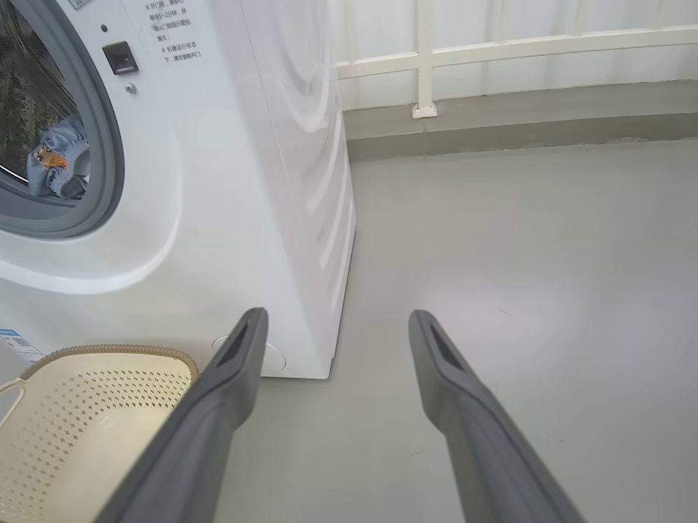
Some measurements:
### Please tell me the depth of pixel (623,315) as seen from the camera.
~54.5 centimeters

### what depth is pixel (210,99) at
~25.8 centimeters

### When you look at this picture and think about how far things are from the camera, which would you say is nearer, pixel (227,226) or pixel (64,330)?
pixel (227,226)

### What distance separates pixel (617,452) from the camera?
~40.7 centimeters

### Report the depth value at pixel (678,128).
~90.5 centimeters

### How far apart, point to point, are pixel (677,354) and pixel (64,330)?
~86.9 centimeters

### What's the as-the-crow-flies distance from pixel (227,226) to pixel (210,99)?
~11.9 centimeters

